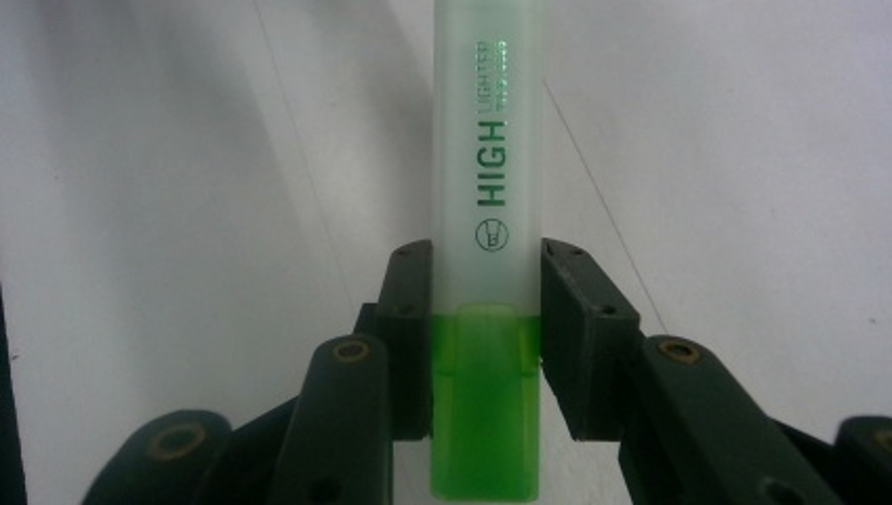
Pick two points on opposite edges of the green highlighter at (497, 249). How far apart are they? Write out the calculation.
True size: about 1.9 cm
Opposite edges: (435, 249), (538, 250)
Size in the image = sqrt((538 - 435)^2 + (250 - 249)^2) = 103 px
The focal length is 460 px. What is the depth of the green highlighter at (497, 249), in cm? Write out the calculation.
Depth = focal length * true size / size in the image = 460 * 1.9 / 103 = 8.5 cm
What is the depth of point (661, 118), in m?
0.161
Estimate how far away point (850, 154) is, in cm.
15.8
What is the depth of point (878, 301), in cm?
14.6
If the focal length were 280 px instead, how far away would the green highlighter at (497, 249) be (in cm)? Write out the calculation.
Depth = focal length * true size / size in the image = 280 * 1.9 / 103 = 5.2 cm
